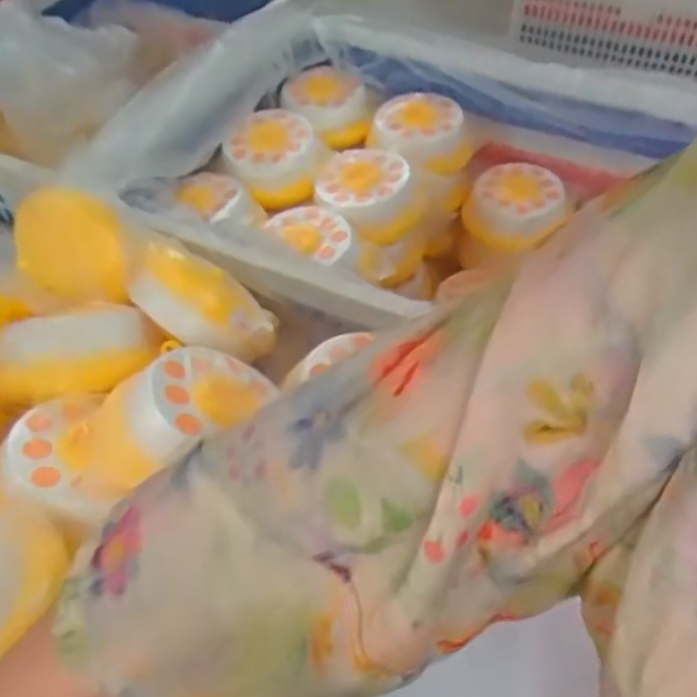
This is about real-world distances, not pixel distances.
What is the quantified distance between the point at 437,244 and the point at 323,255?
0.313 m

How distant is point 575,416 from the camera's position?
23.6cm

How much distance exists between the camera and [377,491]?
0.917 ft

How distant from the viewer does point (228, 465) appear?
0.968 feet

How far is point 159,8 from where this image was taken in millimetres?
1663

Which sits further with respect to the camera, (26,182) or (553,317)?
(26,182)

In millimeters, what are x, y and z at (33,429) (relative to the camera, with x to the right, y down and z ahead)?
(-283, 73, 594)

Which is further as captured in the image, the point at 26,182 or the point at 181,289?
the point at 26,182

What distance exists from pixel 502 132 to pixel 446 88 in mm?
123

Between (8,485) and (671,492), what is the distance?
51.4 centimetres

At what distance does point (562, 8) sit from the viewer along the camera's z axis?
2.429 m

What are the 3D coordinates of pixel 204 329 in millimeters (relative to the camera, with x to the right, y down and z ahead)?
(-151, -20, 695)

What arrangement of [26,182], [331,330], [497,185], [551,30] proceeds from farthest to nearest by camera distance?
[551,30]
[497,185]
[26,182]
[331,330]

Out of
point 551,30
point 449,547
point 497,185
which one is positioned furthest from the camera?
point 551,30

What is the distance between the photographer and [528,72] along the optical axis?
1095mm

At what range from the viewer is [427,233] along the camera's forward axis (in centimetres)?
105.9

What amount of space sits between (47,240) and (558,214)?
2.563ft

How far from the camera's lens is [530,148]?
1.121 metres

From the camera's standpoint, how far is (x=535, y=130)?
1103 millimetres

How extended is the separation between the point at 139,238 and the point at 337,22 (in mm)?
705

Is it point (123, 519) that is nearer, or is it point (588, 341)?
point (588, 341)

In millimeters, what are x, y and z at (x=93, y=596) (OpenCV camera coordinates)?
(-120, 116, 311)

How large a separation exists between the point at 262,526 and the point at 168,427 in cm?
27.2
